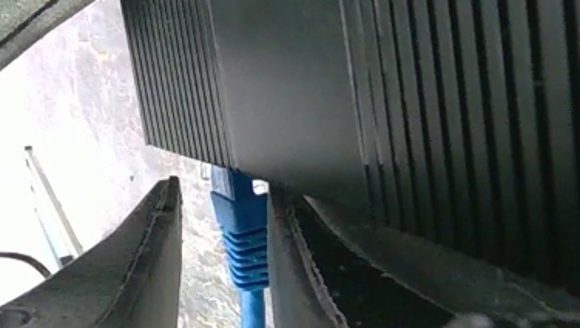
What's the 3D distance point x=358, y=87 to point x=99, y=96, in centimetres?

26.7 cm

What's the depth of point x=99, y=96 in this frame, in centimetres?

32.0 cm

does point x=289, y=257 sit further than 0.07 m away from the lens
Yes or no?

yes

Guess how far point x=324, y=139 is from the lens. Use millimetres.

84 mm

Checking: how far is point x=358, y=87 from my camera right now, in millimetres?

74 mm

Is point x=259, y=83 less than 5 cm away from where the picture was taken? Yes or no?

no

